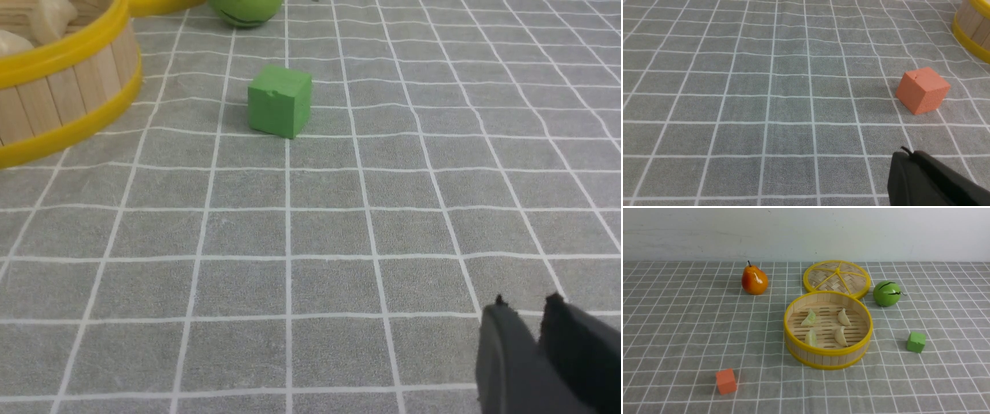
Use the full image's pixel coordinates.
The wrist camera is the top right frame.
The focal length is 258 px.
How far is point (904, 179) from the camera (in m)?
0.09
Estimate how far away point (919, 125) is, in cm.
28.0
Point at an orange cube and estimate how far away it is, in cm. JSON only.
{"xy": [922, 90], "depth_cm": 26.6}
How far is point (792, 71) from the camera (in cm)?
32.5
